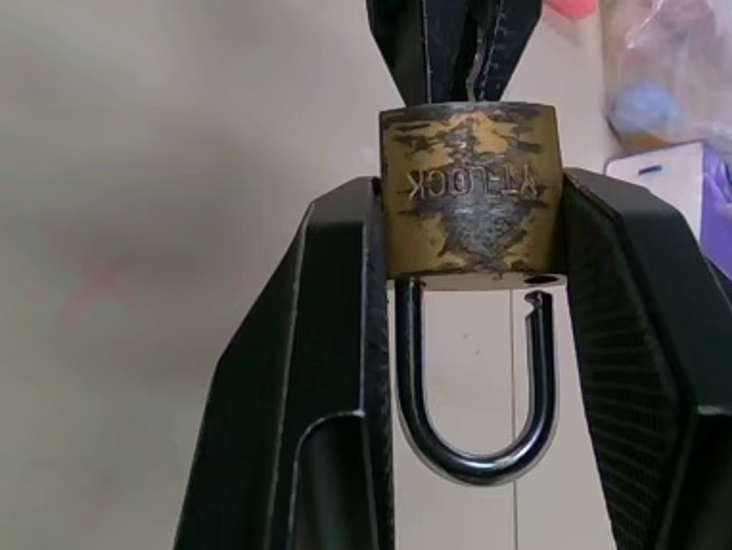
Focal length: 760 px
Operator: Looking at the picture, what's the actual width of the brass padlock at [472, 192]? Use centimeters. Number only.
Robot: 2
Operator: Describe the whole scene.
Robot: Black gripper jaws hold an open, worn padlock upside down over a pale surface. A faint pink X mark is on the left. On the right are a clear plastic bag and part of a white and purple object.
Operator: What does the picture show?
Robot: A worn padlock with its shackle open is held between black gripper jaws above a pale surface.
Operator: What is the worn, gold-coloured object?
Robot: It is a padlock with its shackle open.
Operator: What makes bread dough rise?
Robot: Yeast
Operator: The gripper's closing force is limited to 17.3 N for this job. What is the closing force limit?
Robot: 17.3 N
